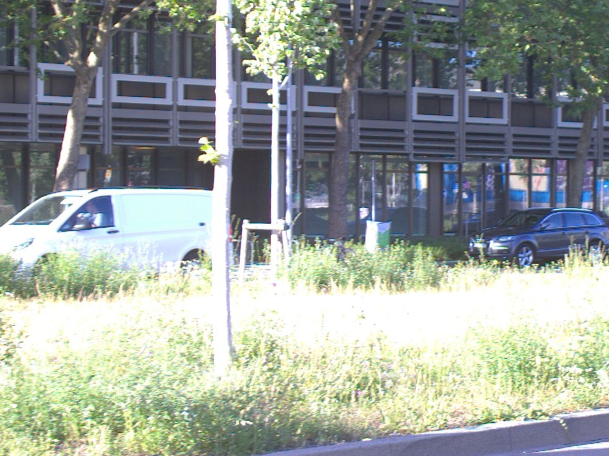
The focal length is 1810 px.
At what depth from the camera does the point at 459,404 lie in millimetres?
10309

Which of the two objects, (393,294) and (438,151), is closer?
(393,294)

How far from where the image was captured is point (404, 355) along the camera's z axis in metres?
14.0

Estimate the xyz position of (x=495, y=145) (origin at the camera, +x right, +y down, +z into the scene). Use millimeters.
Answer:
(6722, -2882, 63332)

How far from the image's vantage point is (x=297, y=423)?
31.2ft

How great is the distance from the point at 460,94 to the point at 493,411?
176ft

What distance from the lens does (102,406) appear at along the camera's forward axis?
31.2ft

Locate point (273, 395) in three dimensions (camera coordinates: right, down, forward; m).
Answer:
(-0.19, 1.02, 10.99)

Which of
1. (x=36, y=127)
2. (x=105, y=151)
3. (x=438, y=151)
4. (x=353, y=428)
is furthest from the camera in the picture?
(x=438, y=151)

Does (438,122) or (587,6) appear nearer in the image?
(587,6)

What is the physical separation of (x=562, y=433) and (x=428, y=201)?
5274 centimetres

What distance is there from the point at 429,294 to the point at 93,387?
47.0 ft

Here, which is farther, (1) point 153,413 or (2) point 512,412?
(2) point 512,412

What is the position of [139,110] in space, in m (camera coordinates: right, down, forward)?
(-4.86, -3.45, 53.27)

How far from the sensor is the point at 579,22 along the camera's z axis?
47693mm

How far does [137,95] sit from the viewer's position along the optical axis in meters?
53.2

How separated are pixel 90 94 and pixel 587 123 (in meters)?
21.9

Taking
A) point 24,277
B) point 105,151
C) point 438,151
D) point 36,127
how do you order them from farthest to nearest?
point 438,151, point 105,151, point 36,127, point 24,277

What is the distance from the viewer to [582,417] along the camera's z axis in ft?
35.4

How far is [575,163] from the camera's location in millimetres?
68756

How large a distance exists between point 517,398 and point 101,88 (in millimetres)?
36785

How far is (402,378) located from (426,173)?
51553 millimetres

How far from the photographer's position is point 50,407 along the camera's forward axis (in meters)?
9.44
